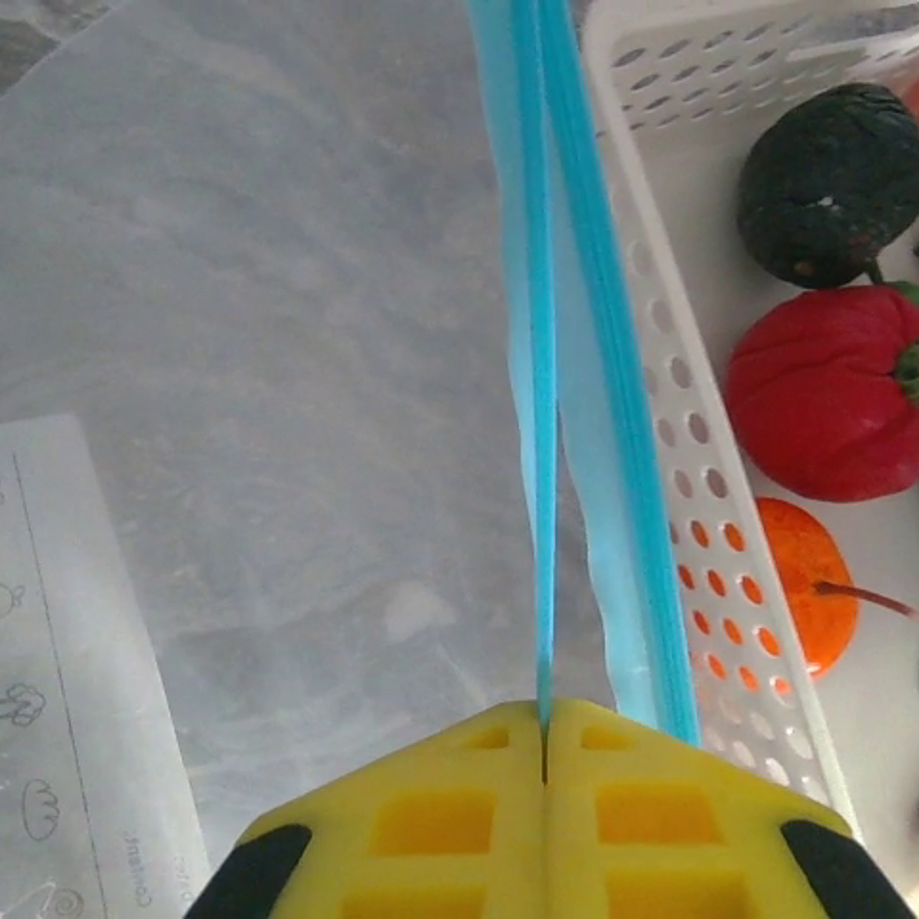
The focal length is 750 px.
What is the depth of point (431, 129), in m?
0.24
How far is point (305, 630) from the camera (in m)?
0.21
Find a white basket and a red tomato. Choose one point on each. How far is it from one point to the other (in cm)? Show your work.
White basket: at (692, 77), depth ~ 21.6 cm
Red tomato: at (845, 387), depth ~ 21.7 cm
Gap across the image ~ 10.0 cm
Depth gap = 21.7 - 21.6 = 0.1 cm
Total distance = sqrt(gap across the image**2 + depth gap**2) = sqrt(10.0**2 + 0.1**2) = 10.0 cm
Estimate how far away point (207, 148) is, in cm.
21.0
